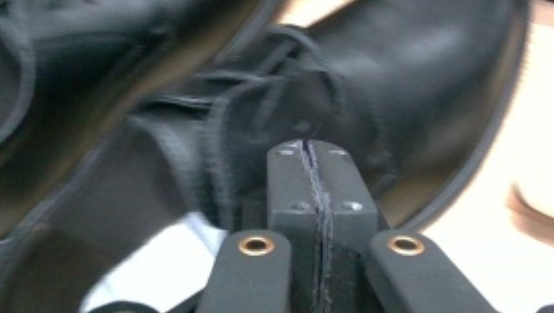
Seen from the camera, the point at (177,40) lies at a depth of 9 inches.
Seen from the camera, the point at (258,254) lies at a depth of 3 inches.
Seen from the camera, the point at (551,199) lies at a depth of 7 inches.
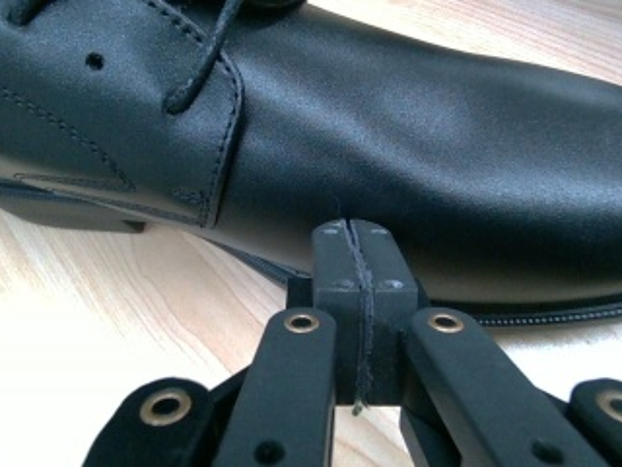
Seen from the camera, the point at (92,259) lies at a depth of 7 inches.
Seen from the camera, the point at (502,263) lies at a depth of 4 inches.
Seen from the camera, the point at (156,41) lies at a depth of 4 inches.
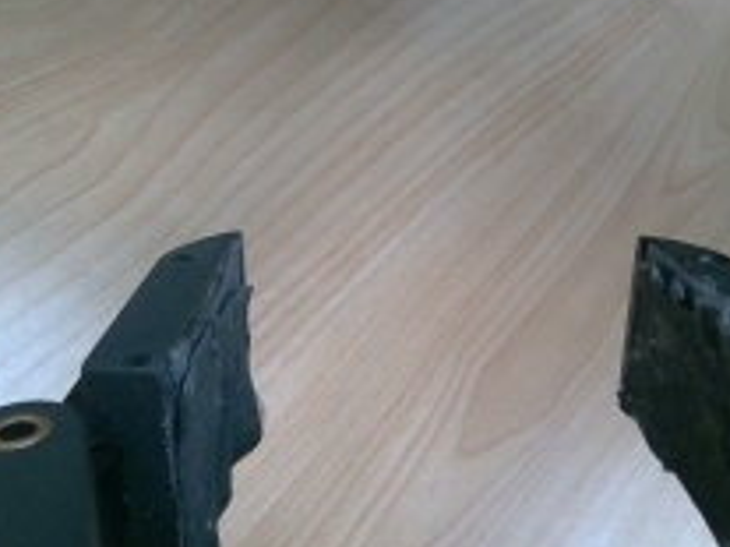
Seen from the camera, the point at (446,365) lies at a depth of 8 inches.
Seen from the camera, the point at (513,192) lies at a depth of 10 inches.
Seen from the camera, the point at (139,485) lies at a depth of 3 inches.
